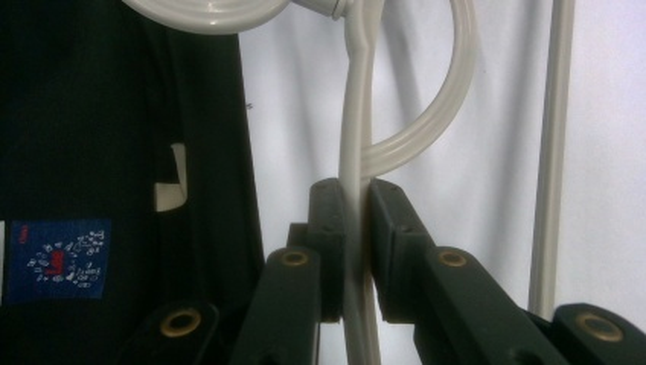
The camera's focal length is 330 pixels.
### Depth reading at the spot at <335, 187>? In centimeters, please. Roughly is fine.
Roughly 9 centimeters.

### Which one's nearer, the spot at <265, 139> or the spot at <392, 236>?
Looks like the spot at <392, 236>.

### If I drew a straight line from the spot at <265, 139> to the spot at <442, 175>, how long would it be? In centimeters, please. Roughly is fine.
~9 centimeters

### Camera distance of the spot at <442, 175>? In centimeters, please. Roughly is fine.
It's roughly 16 centimeters from the lens.

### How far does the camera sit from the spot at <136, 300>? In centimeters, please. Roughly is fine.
Looks like 19 centimeters.

